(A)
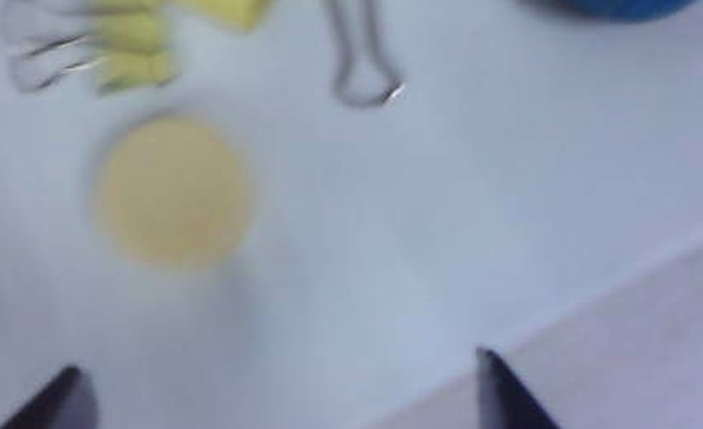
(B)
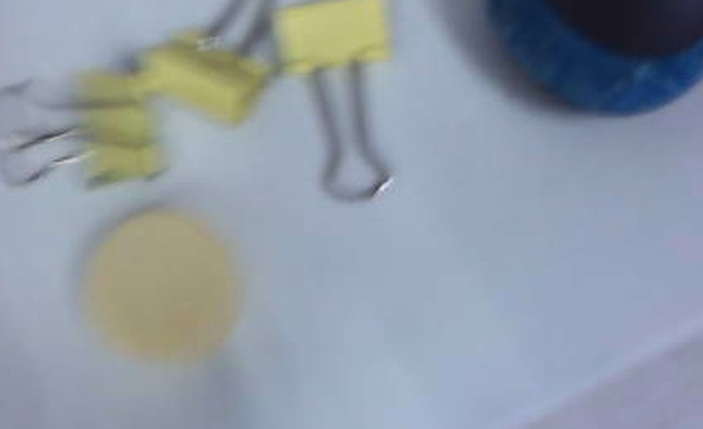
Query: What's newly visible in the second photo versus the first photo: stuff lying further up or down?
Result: up
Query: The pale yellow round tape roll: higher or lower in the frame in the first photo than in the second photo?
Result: higher
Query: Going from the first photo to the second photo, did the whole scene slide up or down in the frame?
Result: down
